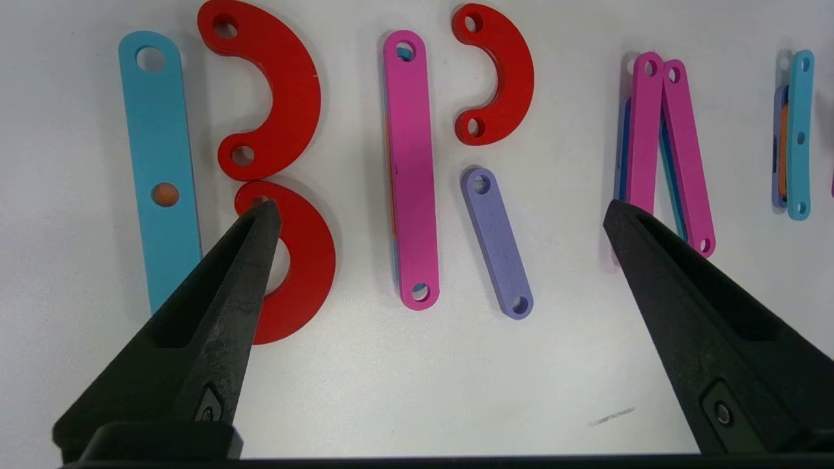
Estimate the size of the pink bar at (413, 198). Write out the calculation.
True span ≈ 13.2 cm
Edge pixels: (403, 30), (420, 309)
Span in pixels = √((420 - 403)² + (309 - 30)²) = 280 px
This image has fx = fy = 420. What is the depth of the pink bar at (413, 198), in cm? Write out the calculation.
Distance from the camera = focal length × true span / span in pixels = 420 × 13.2 / 280 = 19.8 cm
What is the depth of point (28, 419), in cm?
16.3
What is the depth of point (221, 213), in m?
0.18
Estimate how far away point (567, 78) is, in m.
0.24
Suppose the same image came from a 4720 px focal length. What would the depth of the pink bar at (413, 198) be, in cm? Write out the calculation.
Distance from the camera = focal length × true span / span in pixels = 4720 × 13.2 / 280 = 222.5 cm
